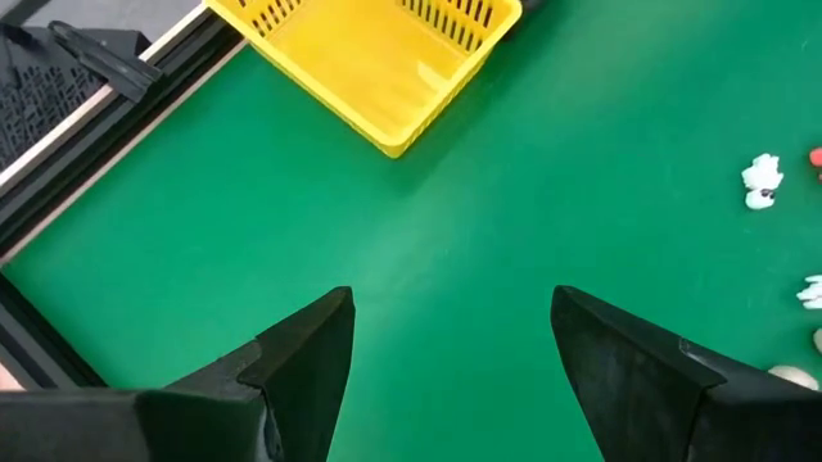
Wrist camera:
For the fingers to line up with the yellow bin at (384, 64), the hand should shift 3.0 cm to the left.
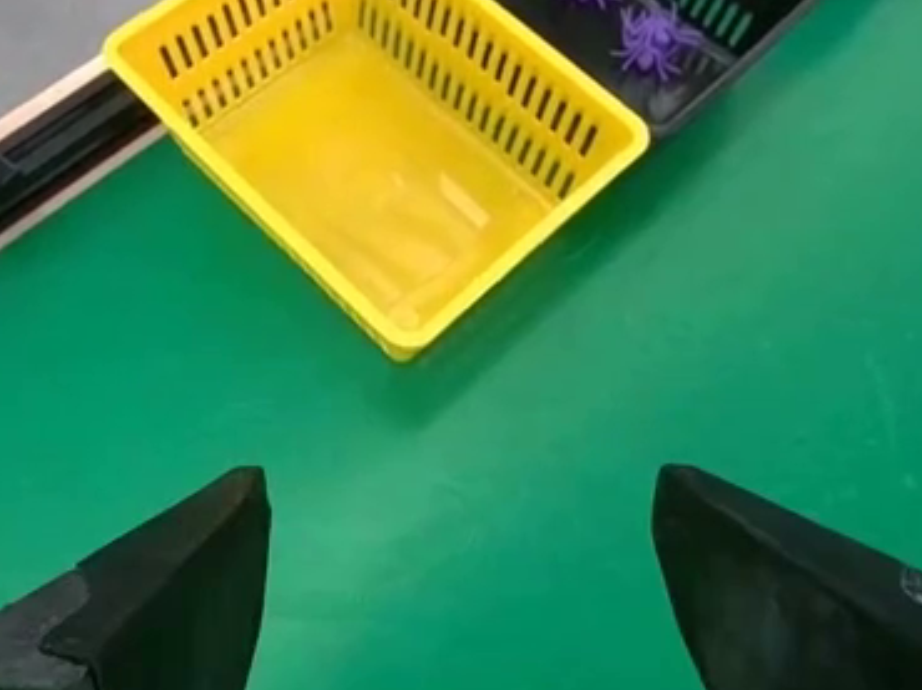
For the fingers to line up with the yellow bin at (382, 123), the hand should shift 1.3 cm to the left.
